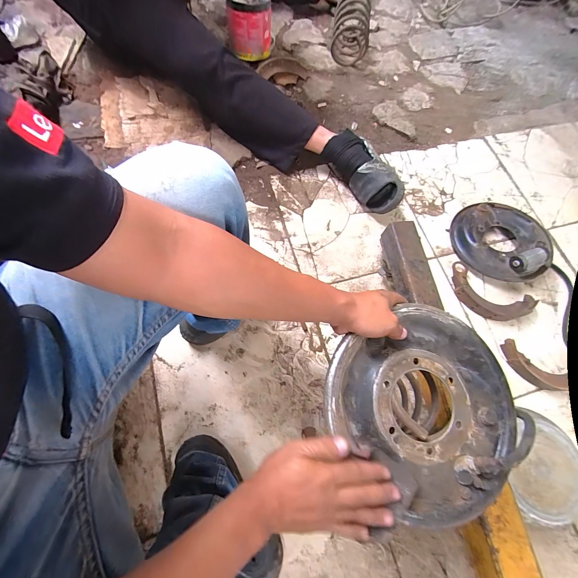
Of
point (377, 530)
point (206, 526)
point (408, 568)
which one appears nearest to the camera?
point (206, 526)

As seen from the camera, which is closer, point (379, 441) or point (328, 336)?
point (379, 441)

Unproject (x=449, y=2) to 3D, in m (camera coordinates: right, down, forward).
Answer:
(0.663, -1.186, 1.158)

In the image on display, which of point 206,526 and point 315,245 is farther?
point 315,245

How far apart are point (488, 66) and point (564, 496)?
4.696ft

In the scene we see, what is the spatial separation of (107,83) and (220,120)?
0.42 meters

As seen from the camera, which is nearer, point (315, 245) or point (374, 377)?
point (374, 377)

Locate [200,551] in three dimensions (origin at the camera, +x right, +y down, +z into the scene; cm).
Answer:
(-7.7, 22.9, 24.4)

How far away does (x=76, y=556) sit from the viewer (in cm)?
25.2

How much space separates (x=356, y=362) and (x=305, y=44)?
4.224 ft

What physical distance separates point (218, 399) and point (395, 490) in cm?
42.3

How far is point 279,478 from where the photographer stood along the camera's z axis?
299 millimetres

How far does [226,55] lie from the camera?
2.368 ft

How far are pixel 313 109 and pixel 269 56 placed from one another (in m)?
0.25

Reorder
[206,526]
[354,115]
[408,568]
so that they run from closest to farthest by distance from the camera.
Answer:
[206,526]
[408,568]
[354,115]

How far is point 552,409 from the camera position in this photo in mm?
673

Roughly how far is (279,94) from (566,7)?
1.54 meters

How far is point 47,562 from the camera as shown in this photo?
9.44 inches

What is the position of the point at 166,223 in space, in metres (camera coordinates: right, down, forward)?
(-0.104, -0.056, 0.238)

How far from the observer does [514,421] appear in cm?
38.2

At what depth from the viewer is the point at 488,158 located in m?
0.94

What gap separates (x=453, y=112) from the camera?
3.322 feet

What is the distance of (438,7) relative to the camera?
1206 mm
